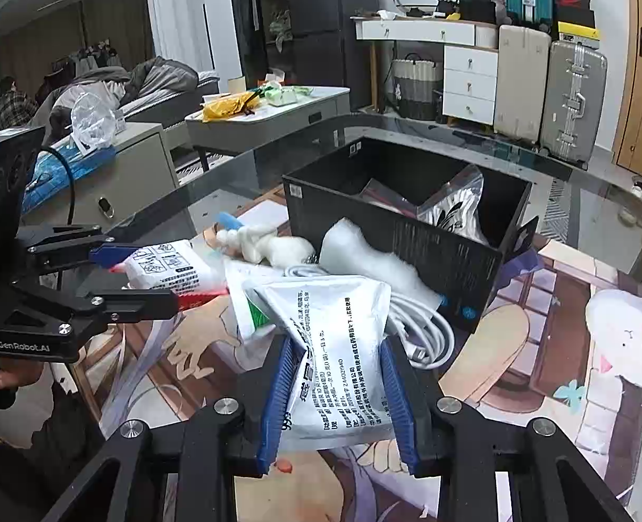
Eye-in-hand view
- point-to-point distance the surface at x=213, y=117–the surface at x=226, y=4 (millimetres): 2289
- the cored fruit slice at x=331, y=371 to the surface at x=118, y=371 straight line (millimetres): Not in view.
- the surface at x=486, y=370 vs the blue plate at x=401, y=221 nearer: Not in frame.
- white printed pouch position in the image: x=337, y=339
- low grey table pixel: x=269, y=118
